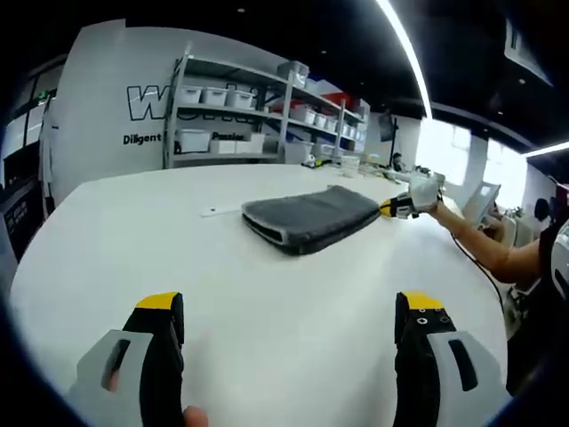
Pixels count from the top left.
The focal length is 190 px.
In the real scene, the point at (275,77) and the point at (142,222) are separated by 259.6 centimetres, point to point.
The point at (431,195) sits 34.0 centimetres from the camera.
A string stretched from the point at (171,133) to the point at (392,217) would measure 195.6 centimetres.
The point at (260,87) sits 262.0 centimetres from the camera.
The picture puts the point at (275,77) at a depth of 208.4 centimetres.
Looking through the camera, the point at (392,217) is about 47.3 centimetres away.
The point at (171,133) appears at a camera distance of 149.4 centimetres.
